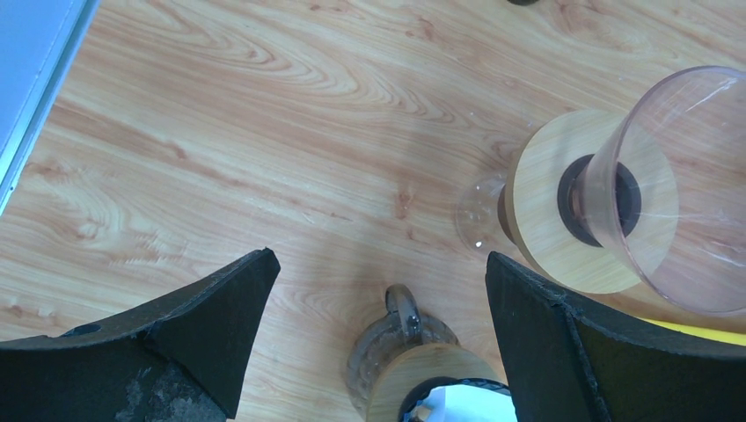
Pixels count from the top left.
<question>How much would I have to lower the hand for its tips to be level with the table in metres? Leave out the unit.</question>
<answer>0.213</answer>
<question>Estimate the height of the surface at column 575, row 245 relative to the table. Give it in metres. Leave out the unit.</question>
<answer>0.144</answer>
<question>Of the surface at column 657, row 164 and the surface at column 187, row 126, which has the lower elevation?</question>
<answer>surface at column 187, row 126</answer>
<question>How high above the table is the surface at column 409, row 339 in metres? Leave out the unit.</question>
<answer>0.080</answer>
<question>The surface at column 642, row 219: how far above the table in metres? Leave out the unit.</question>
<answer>0.144</answer>
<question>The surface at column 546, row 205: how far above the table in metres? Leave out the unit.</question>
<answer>0.144</answer>
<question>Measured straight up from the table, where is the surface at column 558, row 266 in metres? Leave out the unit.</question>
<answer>0.144</answer>
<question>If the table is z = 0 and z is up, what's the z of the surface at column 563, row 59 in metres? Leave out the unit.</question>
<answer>0.000</answer>
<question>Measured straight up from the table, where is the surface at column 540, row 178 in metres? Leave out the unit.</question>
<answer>0.144</answer>
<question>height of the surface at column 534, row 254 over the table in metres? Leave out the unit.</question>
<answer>0.145</answer>
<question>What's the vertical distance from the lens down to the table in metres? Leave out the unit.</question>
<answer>0.361</answer>
